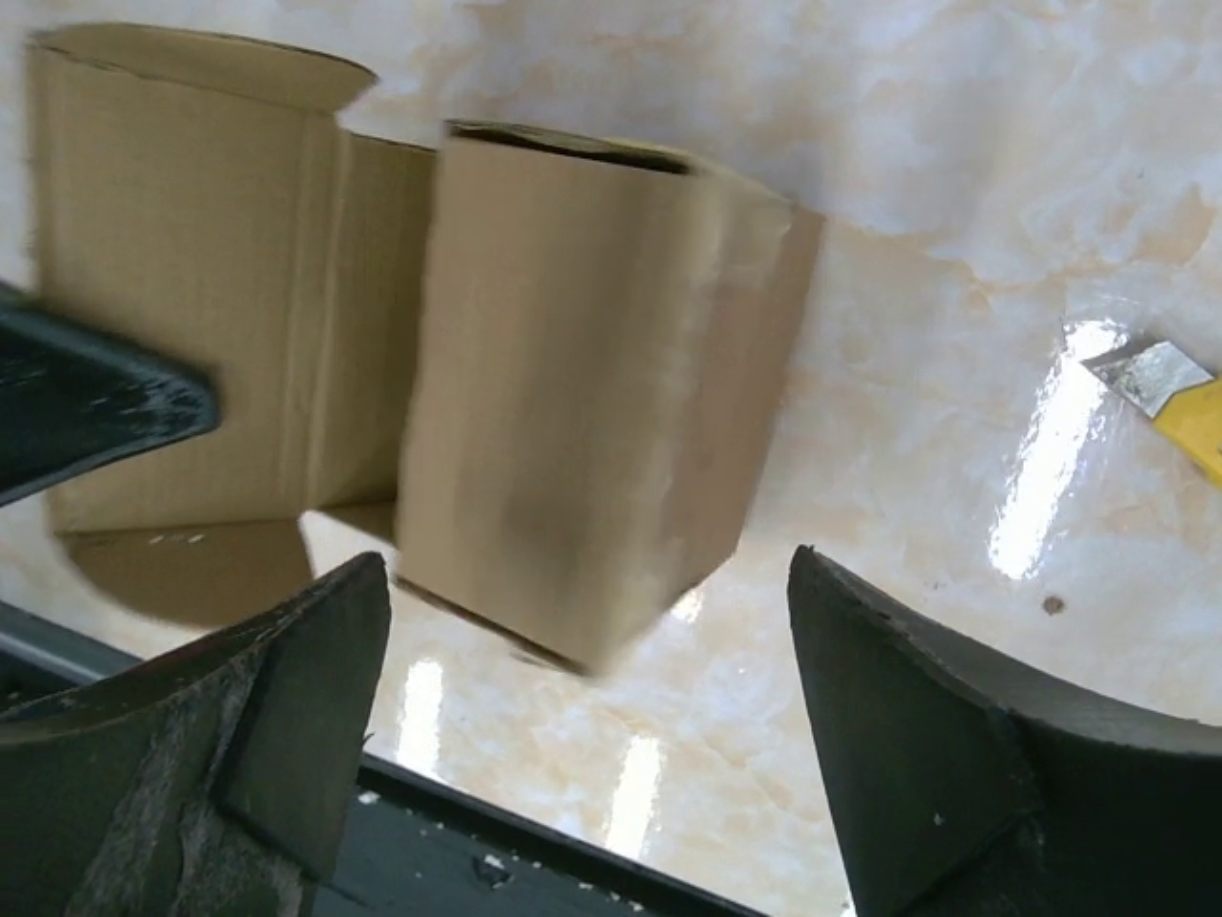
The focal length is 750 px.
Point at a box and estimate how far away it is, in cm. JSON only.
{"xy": [617, 285], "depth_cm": 14.5}
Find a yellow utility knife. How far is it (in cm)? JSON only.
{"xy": [1156, 377], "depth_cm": 21.5}
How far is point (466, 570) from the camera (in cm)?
17.5
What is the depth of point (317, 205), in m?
0.180
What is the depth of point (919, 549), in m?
0.247
